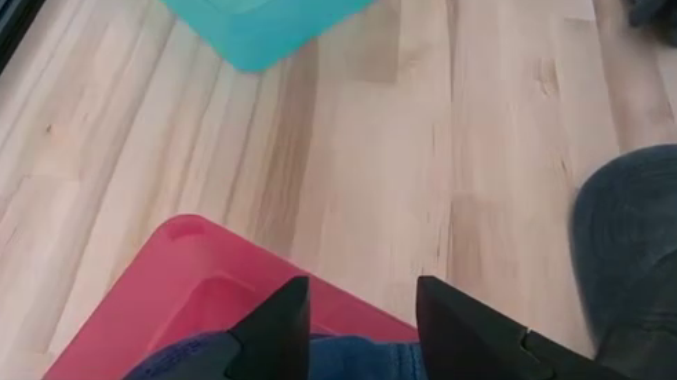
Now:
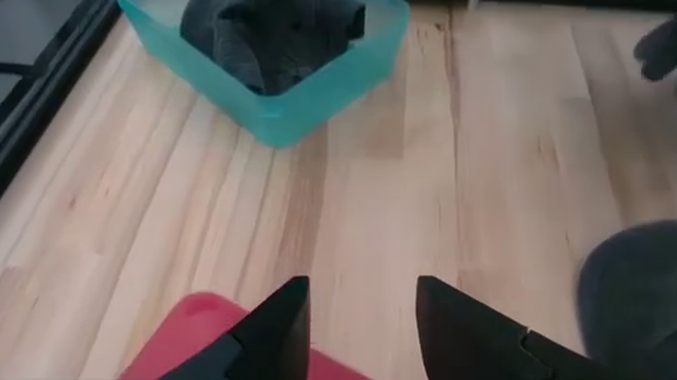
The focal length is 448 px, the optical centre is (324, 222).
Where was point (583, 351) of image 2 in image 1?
[574, 276]
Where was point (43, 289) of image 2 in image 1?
[23, 216]
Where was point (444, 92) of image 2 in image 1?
[442, 13]
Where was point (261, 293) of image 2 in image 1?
[250, 219]
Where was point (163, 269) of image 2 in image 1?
[147, 195]
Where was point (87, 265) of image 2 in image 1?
[68, 191]
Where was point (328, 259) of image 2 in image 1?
[319, 185]
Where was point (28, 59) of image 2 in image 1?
out of view
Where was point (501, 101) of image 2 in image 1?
[501, 22]
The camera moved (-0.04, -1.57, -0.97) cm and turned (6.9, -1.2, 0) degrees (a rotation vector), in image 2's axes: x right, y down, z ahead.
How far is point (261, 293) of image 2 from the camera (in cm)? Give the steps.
Same point in image 1: (250, 219)
Lens distortion: small
With the camera's turn undone = (250, 219) rotated by (-6.9, 1.2, 0) degrees = (259, 273)
Shift in y = 273 - 293 = -20 px
Pixels from centre = 273 - 222 = 51 px
Depth = (focal length · move down - pixels from centre · move ahead) / shift = (448 · (-1.57) - 51 · (-0.97)) / (-20) = (-703.36 - (-49.47)) / (-20) = -653.89 / (-20) = 32.7 cm
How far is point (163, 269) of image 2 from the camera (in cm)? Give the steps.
Same point in image 1: (147, 195)
Lens distortion: small
With the camera's turn undone = (147, 195) rotated by (-6.9, 1.2, 0) degrees = (158, 249)
Shift in y = 249 - 269 = -20 px
Pixels from centre = 249 - 222 = 27 px
Depth = (focal length · move down - pixels from centre · move ahead) / shift = (448 · (-1.57) - 27 · (-0.97)) / (-20) = (-703.36 - (-26.19)) / (-20) = -677.17 / (-20) = 33.9 cm
